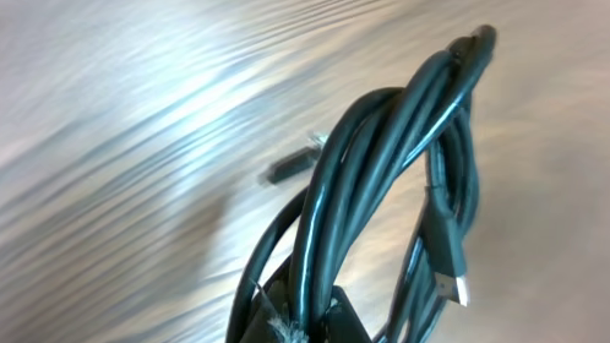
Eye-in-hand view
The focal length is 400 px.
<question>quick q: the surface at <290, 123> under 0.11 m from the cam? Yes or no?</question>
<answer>No</answer>
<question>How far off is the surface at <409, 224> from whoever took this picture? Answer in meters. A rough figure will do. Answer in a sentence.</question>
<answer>The surface at <409, 224> sits about 0.27 m away.</answer>
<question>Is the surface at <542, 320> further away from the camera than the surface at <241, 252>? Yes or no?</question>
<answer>Yes</answer>
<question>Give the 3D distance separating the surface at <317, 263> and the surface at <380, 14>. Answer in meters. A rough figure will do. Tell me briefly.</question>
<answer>~0.22 m</answer>
